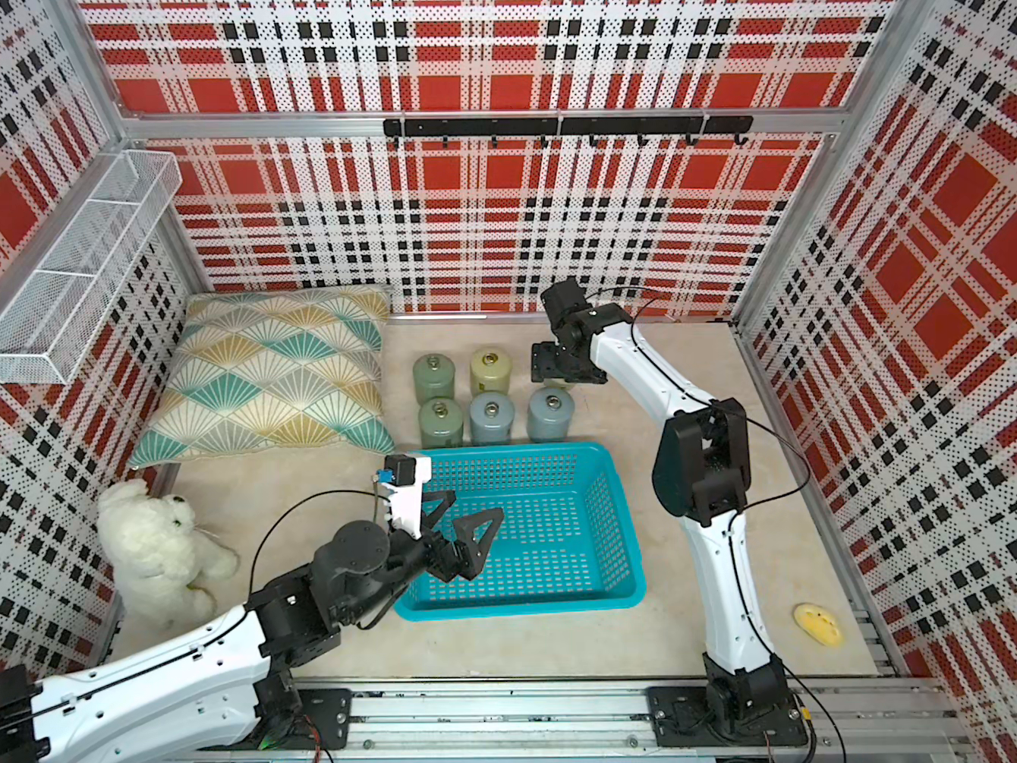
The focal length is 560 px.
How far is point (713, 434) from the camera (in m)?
0.657
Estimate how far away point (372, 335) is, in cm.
108.3
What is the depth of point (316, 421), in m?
0.918
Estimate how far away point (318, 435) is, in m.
0.924
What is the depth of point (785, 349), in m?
1.132
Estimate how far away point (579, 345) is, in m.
0.786
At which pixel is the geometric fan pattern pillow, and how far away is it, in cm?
(290, 369), 93.6 cm
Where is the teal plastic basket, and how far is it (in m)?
(562, 541), 0.912 m
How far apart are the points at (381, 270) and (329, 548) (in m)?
0.776
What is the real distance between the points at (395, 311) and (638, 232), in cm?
55.5
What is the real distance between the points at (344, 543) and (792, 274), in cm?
103.6
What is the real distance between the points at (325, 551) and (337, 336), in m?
0.542
